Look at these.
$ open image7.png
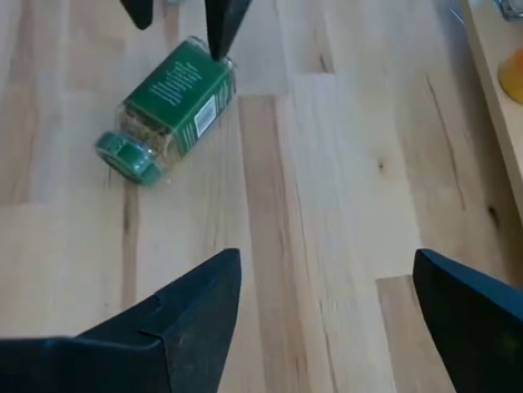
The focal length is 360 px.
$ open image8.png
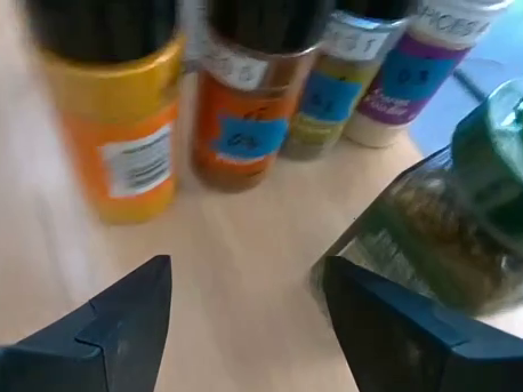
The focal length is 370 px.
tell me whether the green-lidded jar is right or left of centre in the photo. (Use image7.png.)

Left

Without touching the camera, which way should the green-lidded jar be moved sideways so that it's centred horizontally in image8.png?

Left

